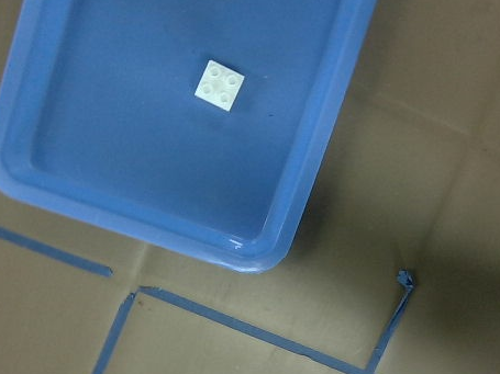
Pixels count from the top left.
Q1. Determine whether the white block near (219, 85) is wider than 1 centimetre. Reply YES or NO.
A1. YES.

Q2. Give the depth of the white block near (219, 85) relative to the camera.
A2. 428 millimetres.

